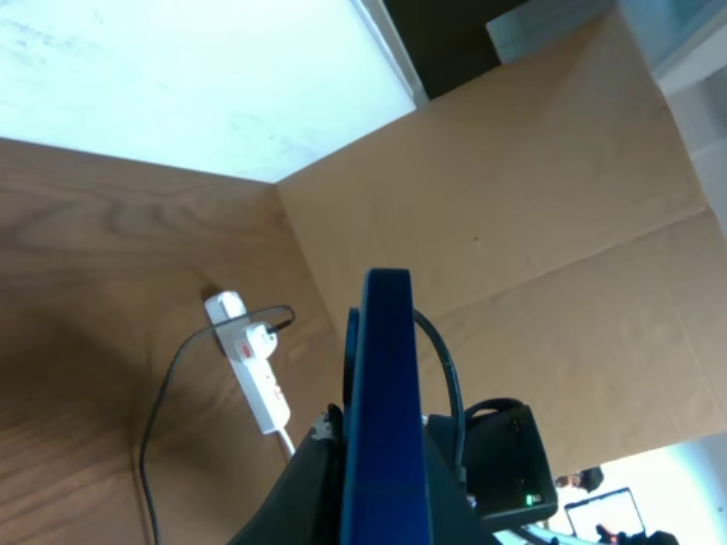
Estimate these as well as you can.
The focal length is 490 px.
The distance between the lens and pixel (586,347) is 96 cm.
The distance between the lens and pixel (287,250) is 103 cm.
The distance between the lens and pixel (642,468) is 345 cm.
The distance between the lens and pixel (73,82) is 45 cm.
